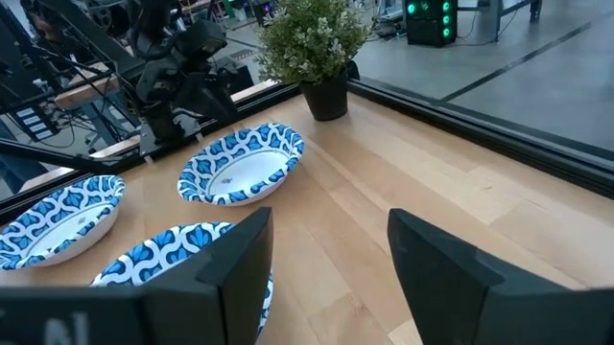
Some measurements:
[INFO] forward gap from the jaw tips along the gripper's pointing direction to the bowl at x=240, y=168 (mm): 374
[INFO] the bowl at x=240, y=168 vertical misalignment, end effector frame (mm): 112 down
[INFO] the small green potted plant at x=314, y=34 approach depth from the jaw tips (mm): 388
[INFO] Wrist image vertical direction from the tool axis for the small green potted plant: up
